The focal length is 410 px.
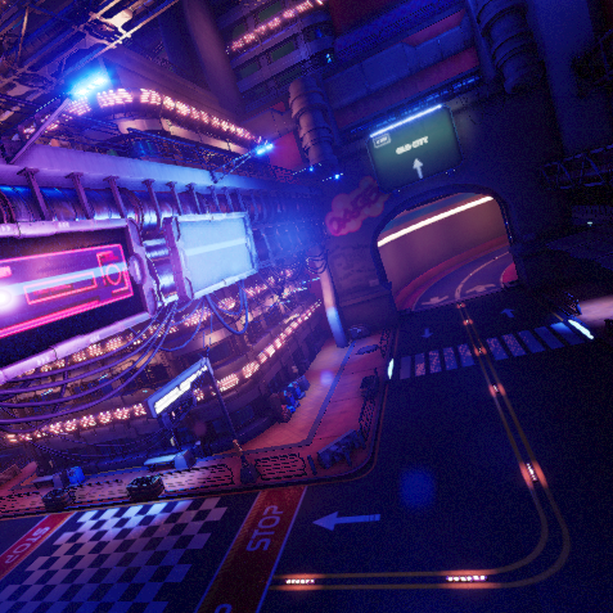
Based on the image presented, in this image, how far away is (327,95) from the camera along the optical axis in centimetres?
4141

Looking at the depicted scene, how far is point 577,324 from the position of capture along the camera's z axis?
2918cm

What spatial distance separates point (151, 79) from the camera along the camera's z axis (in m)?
29.2

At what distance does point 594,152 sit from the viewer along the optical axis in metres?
26.0

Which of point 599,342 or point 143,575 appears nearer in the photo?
point 143,575

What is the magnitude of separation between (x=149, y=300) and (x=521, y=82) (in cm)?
3511

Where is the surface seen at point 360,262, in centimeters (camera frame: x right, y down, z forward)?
(542, -450, 4336)

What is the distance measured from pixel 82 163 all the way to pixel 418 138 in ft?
111

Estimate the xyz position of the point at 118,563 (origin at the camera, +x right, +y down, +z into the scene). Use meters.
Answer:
(-8.99, 12.27, 18.71)

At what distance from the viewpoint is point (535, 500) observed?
15275mm

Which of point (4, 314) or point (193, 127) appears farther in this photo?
point (193, 127)

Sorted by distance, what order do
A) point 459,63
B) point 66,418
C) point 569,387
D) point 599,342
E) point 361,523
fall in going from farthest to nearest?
point 459,63 → point 66,418 → point 599,342 → point 569,387 → point 361,523

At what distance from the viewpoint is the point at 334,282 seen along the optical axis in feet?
146

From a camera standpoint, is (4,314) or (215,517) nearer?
(4,314)

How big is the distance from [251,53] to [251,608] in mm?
55226

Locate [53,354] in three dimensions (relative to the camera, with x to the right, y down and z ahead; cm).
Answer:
(-579, 109, 892)

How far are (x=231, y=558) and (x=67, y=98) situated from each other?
17.3m

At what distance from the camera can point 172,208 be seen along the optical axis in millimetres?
15836

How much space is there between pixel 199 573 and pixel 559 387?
19607 mm

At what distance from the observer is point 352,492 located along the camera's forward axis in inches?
739

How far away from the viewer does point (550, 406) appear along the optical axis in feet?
68.3

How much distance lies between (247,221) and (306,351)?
896 inches

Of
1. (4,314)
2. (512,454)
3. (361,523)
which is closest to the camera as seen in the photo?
(4,314)
